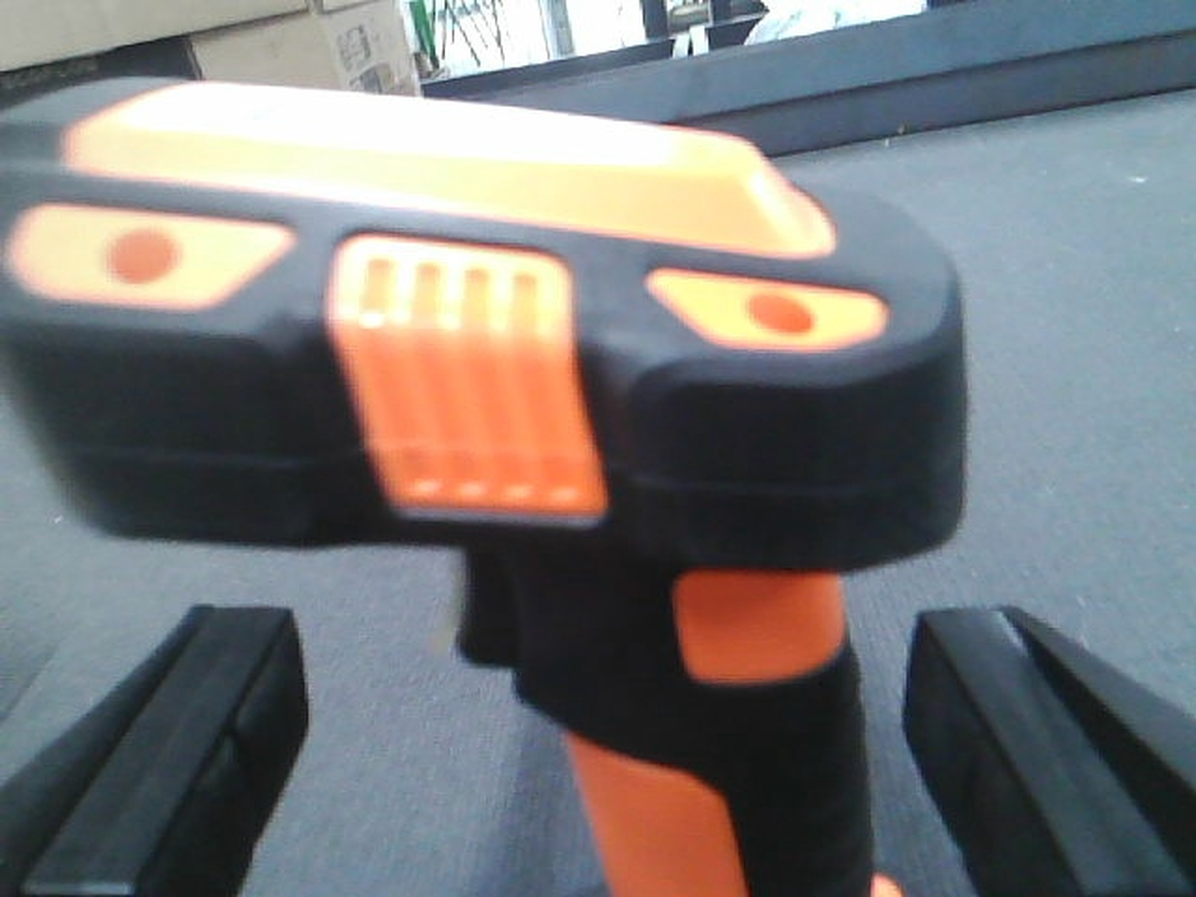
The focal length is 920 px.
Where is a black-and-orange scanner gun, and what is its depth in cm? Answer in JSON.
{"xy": [583, 354], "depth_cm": 6.6}
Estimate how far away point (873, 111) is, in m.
0.683
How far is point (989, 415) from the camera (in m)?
0.346
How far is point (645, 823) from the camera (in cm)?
10.9
